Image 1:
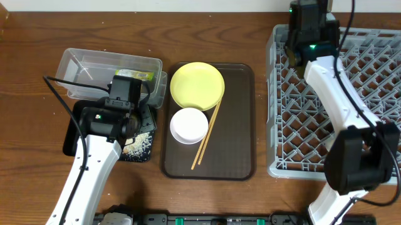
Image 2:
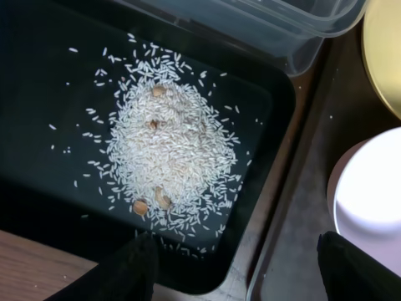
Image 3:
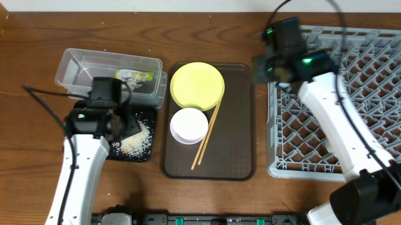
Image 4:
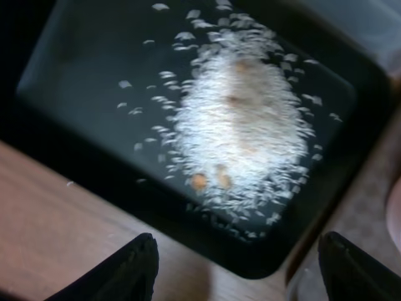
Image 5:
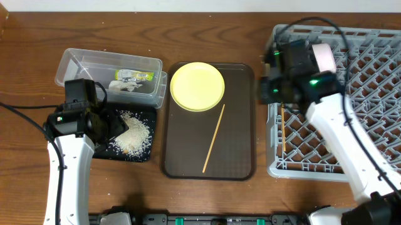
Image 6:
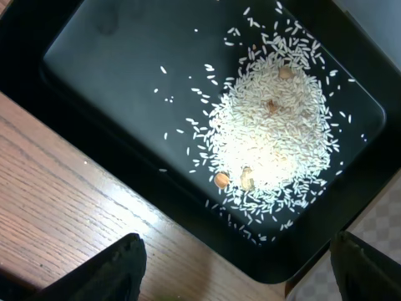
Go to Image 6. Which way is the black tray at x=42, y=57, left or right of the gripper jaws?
left

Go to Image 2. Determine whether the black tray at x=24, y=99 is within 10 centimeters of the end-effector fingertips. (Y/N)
N

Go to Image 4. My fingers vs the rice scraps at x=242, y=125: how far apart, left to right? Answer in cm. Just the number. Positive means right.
0.6

